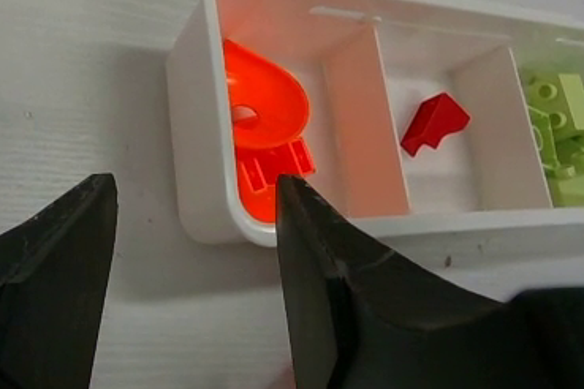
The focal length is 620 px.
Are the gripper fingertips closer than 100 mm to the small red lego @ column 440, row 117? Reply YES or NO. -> NO
